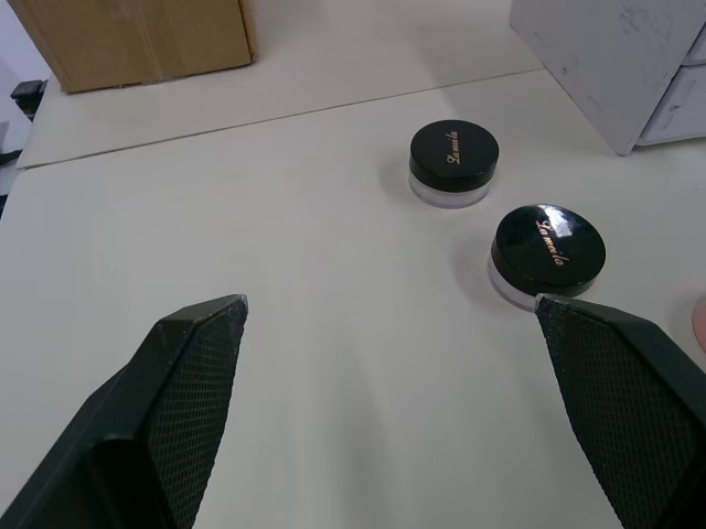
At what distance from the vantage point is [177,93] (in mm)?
370

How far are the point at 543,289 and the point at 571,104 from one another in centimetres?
18.0

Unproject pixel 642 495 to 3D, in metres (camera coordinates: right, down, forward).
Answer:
(0.045, 0.036, 0.065)

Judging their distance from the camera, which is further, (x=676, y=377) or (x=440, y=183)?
(x=440, y=183)

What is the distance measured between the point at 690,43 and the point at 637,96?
4.1 centimetres

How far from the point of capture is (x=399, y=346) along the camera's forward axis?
0.210 m

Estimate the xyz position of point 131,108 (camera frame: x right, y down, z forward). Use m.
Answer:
(-0.182, -0.127, 0.363)

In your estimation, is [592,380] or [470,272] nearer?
[592,380]

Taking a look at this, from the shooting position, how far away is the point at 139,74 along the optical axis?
0.355m

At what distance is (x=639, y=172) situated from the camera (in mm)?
263

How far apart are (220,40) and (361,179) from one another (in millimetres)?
178

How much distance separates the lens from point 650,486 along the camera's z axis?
63 millimetres

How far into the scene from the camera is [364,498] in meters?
0.170

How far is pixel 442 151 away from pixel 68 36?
29.6 cm

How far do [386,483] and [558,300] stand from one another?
11.9cm

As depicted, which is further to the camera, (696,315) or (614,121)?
(614,121)

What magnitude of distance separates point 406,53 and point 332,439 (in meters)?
0.322

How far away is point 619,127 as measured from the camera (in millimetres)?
271

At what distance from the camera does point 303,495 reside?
0.171m

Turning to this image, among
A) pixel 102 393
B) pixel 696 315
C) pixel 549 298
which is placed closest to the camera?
pixel 102 393

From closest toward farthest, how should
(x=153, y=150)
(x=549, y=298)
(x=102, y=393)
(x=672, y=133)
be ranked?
(x=102, y=393), (x=549, y=298), (x=672, y=133), (x=153, y=150)

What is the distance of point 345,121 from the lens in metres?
0.323

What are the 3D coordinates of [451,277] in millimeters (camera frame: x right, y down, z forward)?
(55, 9, 232)
